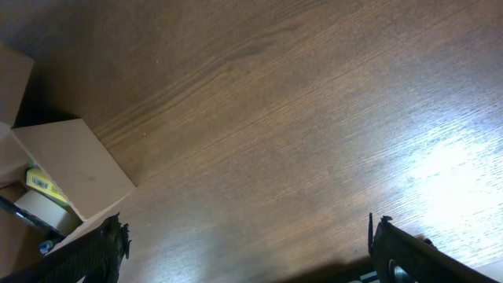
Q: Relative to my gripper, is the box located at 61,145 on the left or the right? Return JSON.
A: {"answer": "left"}
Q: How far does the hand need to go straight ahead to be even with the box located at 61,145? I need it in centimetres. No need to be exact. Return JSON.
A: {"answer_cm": 22}
